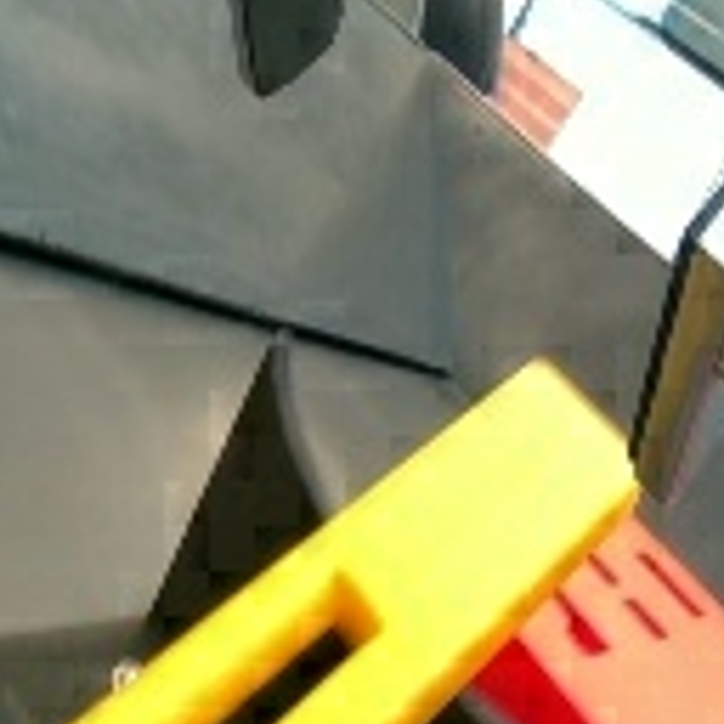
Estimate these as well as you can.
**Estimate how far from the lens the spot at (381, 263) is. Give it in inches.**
Approximately 23.8 in.

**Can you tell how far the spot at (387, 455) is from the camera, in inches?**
Approximately 18.4 in.

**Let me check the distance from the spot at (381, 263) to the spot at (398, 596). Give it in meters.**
Approximately 0.428 m.

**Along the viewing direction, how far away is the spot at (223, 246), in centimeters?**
Approximately 46.9 cm.

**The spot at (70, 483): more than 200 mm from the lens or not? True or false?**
True.

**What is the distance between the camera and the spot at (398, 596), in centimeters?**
Approximately 18.5 cm.

